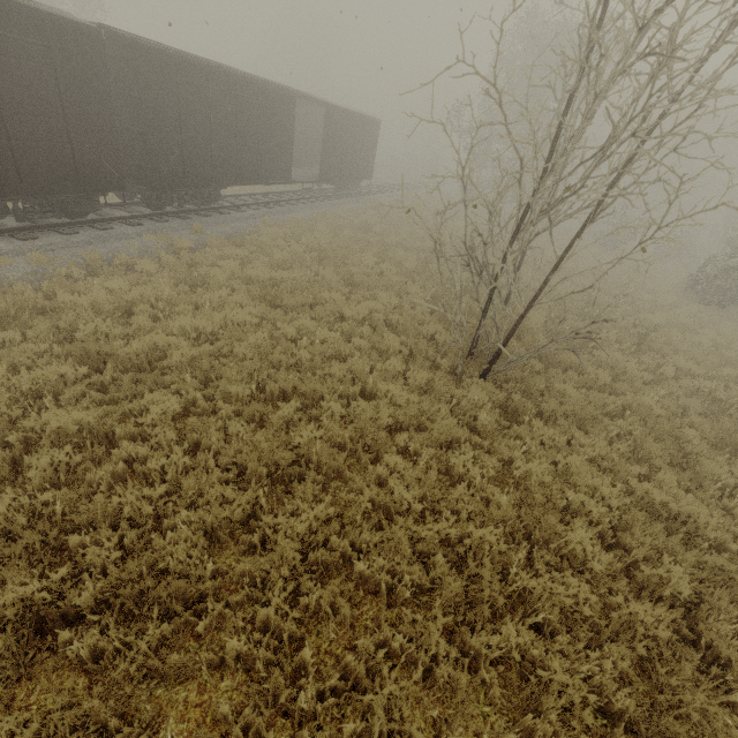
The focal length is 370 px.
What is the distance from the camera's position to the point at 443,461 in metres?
6.14

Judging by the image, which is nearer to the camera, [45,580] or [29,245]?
[45,580]

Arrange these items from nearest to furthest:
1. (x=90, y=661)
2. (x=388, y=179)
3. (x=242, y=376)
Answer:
1. (x=90, y=661)
2. (x=242, y=376)
3. (x=388, y=179)

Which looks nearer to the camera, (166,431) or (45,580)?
(45,580)

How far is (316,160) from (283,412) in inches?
964

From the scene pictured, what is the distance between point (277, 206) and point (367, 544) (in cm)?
1789

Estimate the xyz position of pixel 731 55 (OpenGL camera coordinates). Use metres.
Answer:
(5.34, 4.61, -5.43)

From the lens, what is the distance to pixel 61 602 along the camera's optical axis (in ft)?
11.3

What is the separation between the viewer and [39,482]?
4406mm

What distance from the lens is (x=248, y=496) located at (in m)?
4.50

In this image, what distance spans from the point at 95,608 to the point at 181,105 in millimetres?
13744

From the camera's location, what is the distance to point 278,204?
1877 cm

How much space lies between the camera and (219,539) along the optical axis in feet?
15.0

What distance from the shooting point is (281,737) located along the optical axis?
322 centimetres

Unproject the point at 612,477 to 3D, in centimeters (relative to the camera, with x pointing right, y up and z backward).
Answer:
(426, -190, -645)

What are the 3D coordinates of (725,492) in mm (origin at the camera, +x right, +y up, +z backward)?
(6566, -2281, -6789)

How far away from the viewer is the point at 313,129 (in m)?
23.9

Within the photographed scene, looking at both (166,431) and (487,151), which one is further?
(487,151)

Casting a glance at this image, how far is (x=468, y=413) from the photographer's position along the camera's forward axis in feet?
24.0

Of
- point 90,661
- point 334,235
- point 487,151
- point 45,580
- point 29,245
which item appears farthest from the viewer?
point 487,151

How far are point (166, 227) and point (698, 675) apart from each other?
15770mm
